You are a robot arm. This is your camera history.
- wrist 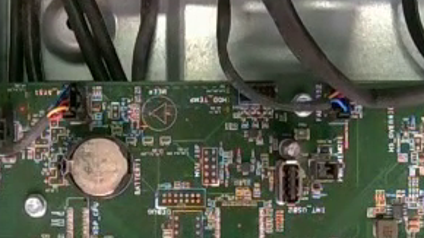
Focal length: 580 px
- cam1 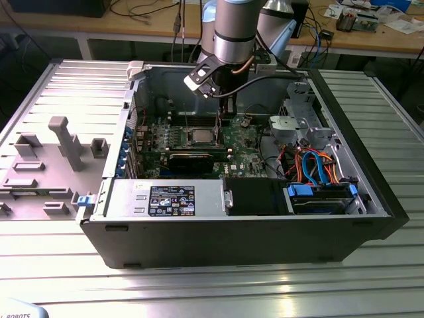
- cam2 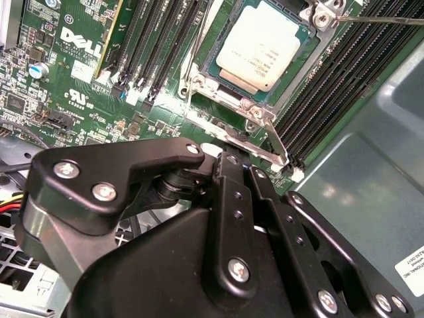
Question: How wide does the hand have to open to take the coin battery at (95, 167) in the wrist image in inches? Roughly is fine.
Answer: 1 in

